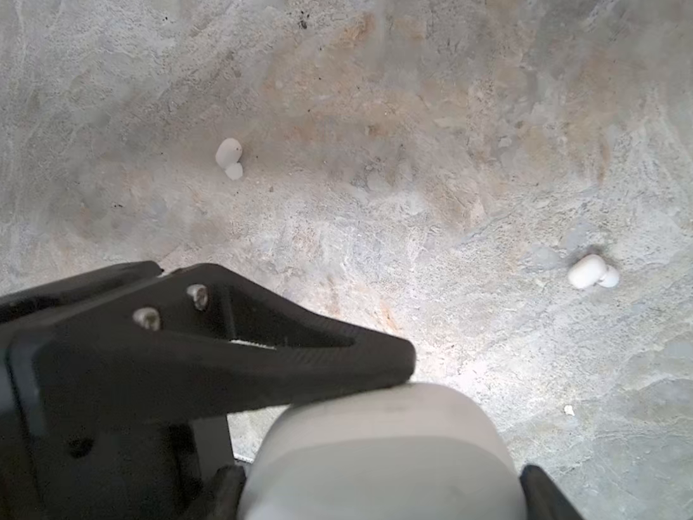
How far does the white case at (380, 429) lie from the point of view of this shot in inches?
3.4 in

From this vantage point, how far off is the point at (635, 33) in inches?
8.7 in

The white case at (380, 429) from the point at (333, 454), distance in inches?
0.4 in

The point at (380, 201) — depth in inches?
11.5 in

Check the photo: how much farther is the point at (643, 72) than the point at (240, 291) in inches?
3.6 in

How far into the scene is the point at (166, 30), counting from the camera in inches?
12.9 in

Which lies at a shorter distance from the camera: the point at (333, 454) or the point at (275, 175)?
the point at (333, 454)

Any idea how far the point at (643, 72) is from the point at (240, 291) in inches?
9.6 in

